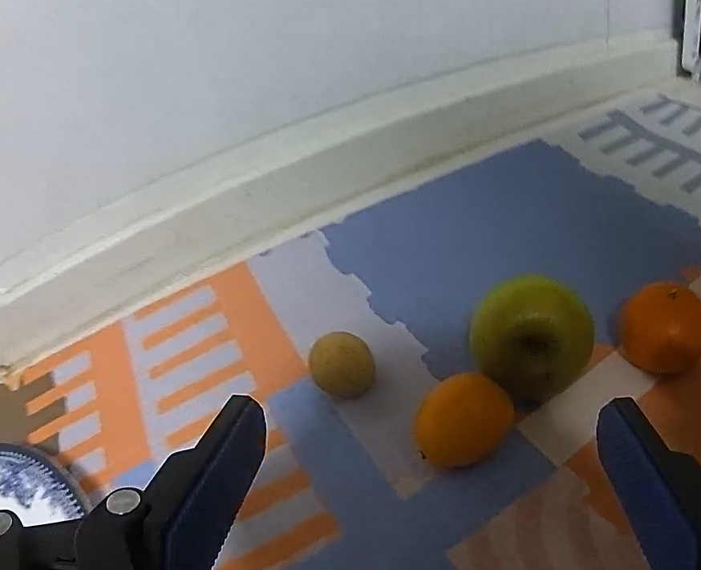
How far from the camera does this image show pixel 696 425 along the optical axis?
0.502ft

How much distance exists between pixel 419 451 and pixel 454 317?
0.246 feet

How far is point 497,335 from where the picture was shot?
0.171m

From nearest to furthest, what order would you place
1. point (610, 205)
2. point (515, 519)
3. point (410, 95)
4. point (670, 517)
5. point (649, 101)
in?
point (670, 517) → point (515, 519) → point (610, 205) → point (410, 95) → point (649, 101)

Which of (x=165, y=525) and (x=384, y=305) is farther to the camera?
(x=384, y=305)

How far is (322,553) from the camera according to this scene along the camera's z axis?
0.157 meters

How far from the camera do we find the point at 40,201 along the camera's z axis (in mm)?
257

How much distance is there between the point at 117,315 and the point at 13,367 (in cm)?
9.0

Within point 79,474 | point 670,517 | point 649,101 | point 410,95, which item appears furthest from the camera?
point 649,101

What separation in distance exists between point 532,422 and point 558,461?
0.020 metres

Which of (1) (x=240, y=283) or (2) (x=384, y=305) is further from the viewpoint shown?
(1) (x=240, y=283)

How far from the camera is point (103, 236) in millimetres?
286

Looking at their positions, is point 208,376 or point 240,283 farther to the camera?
point 240,283

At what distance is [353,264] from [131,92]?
0.168 m

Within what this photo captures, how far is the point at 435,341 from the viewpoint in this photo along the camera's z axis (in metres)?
0.224

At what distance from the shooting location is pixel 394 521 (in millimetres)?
161

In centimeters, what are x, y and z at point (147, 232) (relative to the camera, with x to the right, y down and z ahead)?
(-12.7, -3.1, 28.7)

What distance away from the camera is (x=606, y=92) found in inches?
15.86

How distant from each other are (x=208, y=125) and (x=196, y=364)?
0.475ft

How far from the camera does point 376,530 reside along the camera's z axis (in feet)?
0.524

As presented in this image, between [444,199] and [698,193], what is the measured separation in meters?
0.177

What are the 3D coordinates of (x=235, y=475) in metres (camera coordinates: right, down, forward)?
(-0.025, 0.040, 0.098)

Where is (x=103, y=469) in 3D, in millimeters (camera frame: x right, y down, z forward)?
(-120, 86, 203)
